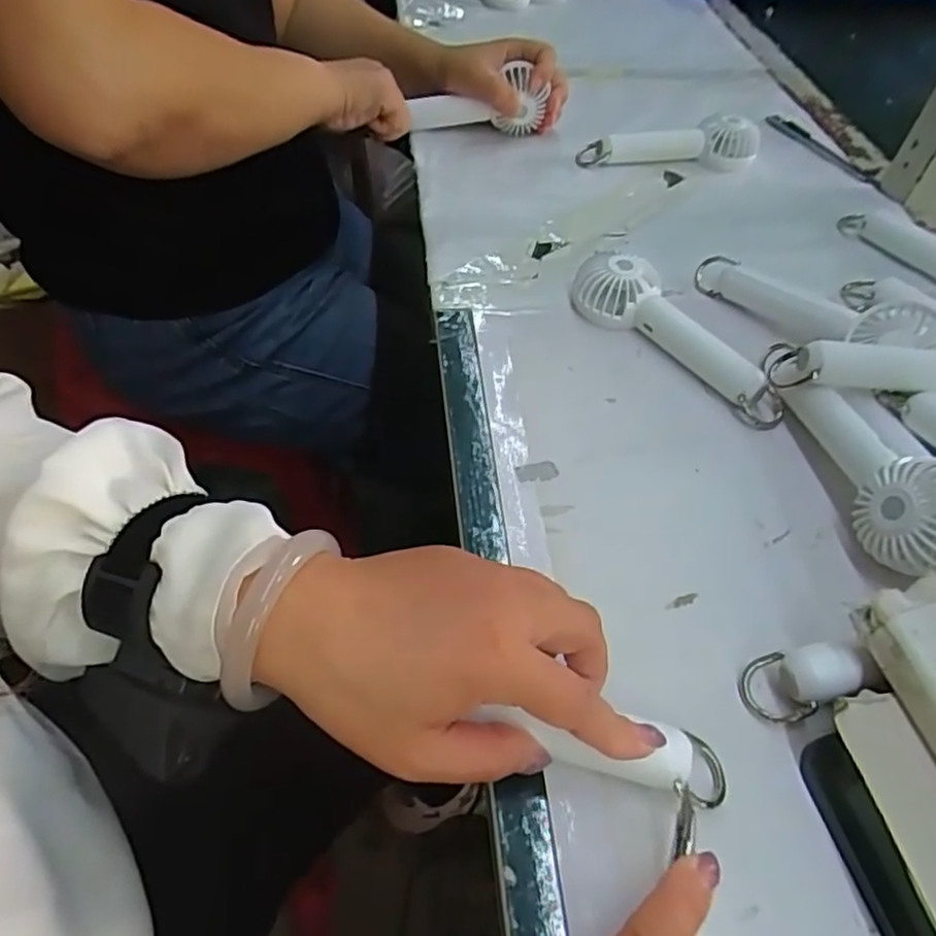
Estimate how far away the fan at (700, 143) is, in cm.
60.1
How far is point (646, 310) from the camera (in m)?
0.422
